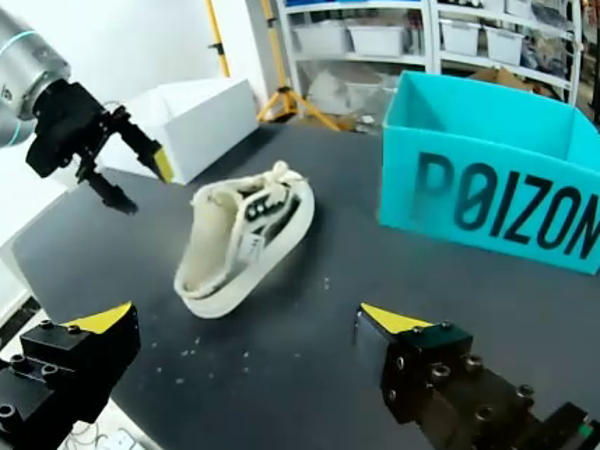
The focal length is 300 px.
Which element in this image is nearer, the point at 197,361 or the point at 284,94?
the point at 197,361

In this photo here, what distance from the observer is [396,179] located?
0.36 m

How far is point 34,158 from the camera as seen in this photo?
0.20 metres

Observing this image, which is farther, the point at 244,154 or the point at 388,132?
the point at 244,154

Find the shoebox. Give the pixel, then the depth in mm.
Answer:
[500, 204], 311 mm

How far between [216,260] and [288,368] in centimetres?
15.1

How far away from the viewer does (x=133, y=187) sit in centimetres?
59.6

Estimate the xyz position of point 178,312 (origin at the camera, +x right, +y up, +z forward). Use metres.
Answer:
(-0.152, -0.114, 0.344)

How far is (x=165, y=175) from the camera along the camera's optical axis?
0.33 meters

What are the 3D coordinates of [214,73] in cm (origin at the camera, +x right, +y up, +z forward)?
(-64.5, 121.0, 205.9)

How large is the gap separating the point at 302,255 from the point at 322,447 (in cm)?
24.9

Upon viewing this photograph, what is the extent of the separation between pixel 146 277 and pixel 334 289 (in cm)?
27.2

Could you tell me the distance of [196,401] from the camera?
25.5 cm

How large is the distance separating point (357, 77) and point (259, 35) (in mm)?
892

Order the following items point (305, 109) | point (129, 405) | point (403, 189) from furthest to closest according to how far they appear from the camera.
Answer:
point (305, 109) → point (403, 189) → point (129, 405)

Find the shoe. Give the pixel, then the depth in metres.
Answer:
(241, 232), 0.339 metres

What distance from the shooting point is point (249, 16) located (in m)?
1.89

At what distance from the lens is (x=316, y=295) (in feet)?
1.14

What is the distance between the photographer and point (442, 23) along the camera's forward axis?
4.906 feet
